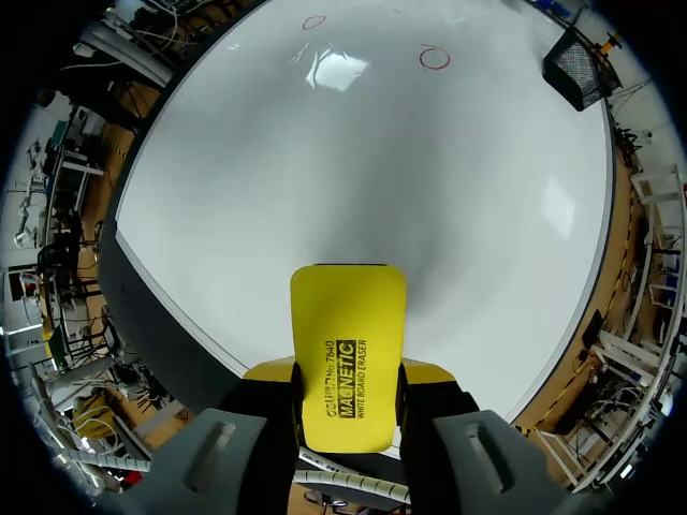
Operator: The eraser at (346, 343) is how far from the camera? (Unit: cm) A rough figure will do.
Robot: 8 centimetres.
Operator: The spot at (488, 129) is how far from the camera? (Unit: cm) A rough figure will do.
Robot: 14 centimetres.
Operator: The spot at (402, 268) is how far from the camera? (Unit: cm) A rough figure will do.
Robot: 16 centimetres.
